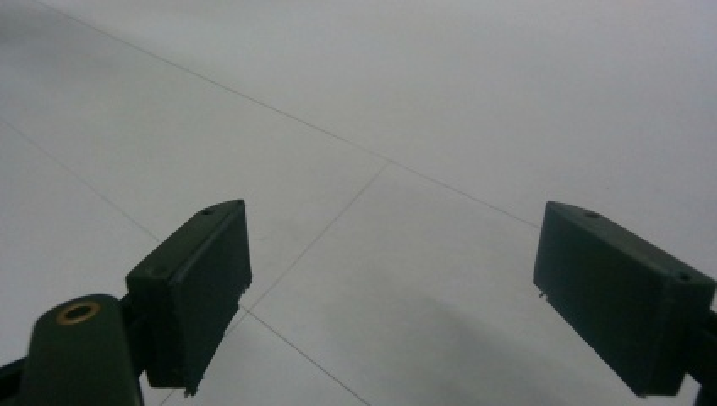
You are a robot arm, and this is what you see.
Along the camera's viewing axis, pixel (623, 29) is 26.6cm out.
Between pixel (430, 104) and pixel (68, 56), the nearer to the camera turns out to be pixel (430, 104).
A string stretched from pixel (242, 112) to pixel (430, 104) would measure 10.6cm.
The estimated depth of pixel (185, 173) from the camera is 17.5cm.
